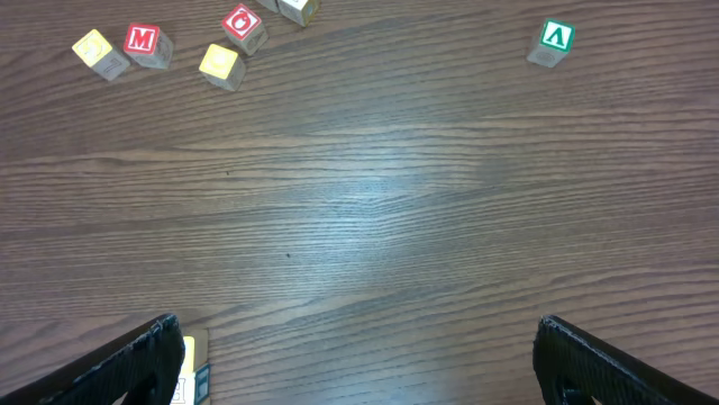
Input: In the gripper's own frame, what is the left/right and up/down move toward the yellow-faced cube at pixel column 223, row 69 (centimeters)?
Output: The sideways and vertical offset from the gripper's axis to the yellow-faced cube at pixel column 223, row 69 is 13.0 cm to the left and 4.1 cm up.
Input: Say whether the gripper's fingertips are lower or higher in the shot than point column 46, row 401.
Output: The gripper's fingertips are higher in the shot.
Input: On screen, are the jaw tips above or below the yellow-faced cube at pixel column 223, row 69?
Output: The jaw tips appear below the yellow-faced cube at pixel column 223, row 69 in the image.
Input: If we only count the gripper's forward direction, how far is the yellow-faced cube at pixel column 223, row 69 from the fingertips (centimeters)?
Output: 29.8 cm in the pointing direction.
